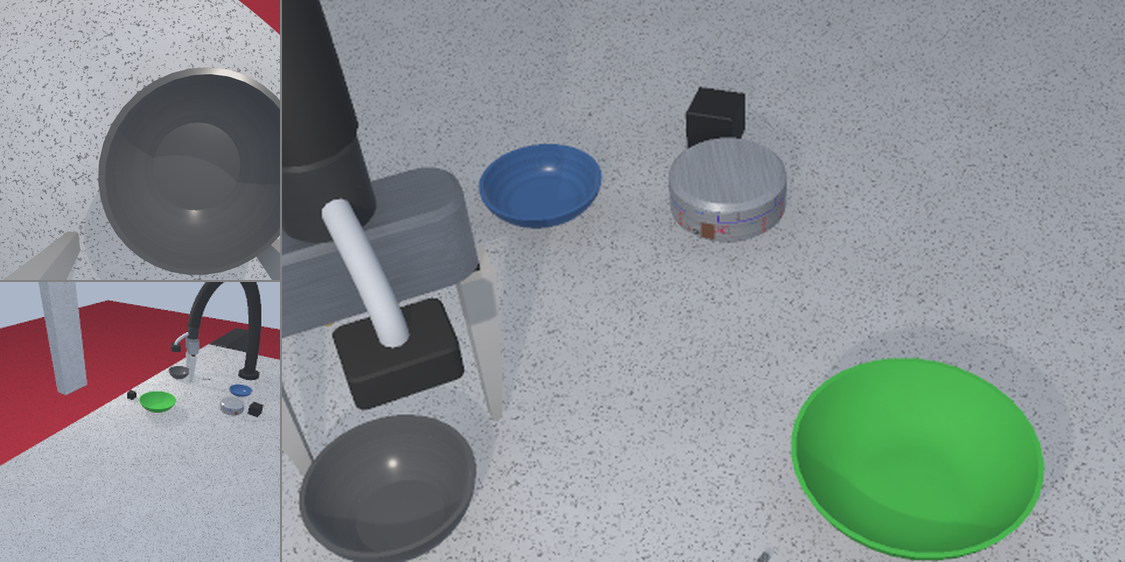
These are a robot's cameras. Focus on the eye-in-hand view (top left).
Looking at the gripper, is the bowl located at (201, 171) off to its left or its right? right
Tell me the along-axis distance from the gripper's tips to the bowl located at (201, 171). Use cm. 0.6 centimetres
